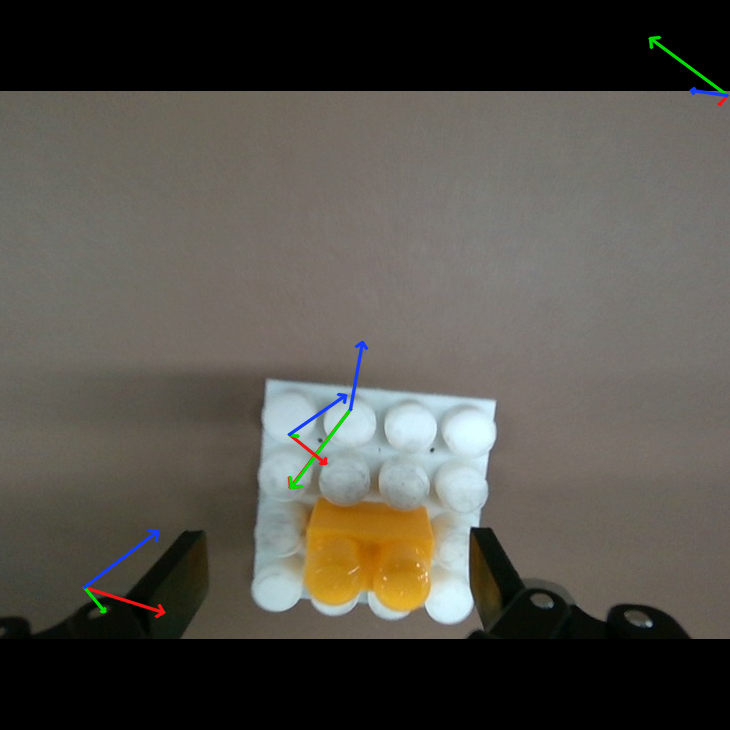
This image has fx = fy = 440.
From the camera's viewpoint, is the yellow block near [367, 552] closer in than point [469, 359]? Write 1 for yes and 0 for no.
1
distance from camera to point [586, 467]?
About 9.8 in.
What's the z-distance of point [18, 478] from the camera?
9.7 in or so.
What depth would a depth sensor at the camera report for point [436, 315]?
Maybe 9.4 in.
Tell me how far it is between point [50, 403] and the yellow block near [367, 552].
7.5 in or so.
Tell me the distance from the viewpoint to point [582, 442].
That's 9.8 in.
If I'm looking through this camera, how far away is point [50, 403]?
Estimated at 9.5 in.
